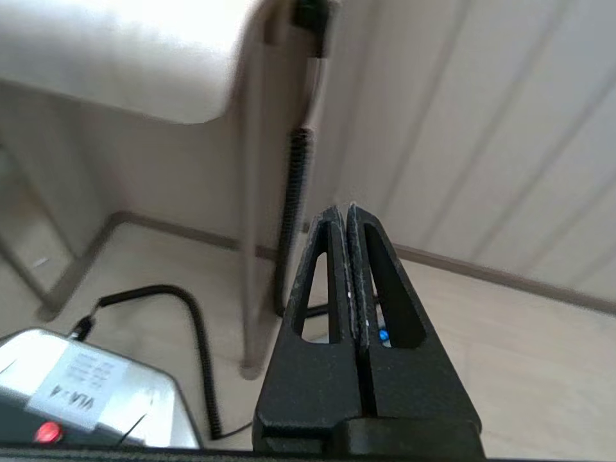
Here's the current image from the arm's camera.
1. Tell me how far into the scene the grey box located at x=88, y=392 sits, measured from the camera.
0.600 m
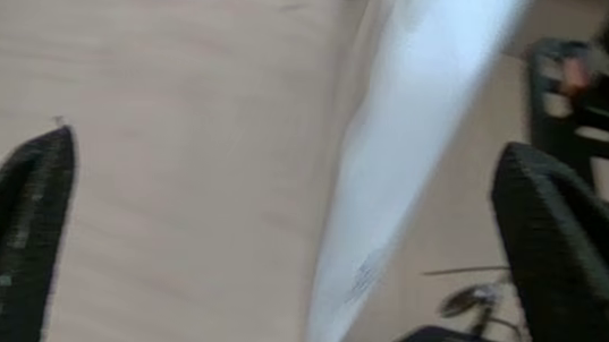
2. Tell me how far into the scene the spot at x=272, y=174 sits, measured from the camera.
0.333 m
